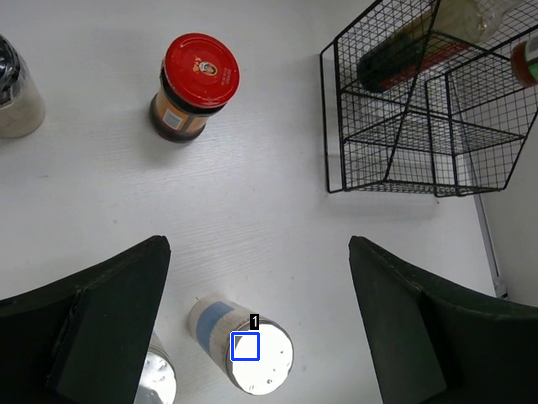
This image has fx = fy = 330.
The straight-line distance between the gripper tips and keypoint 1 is 5.8 inches.
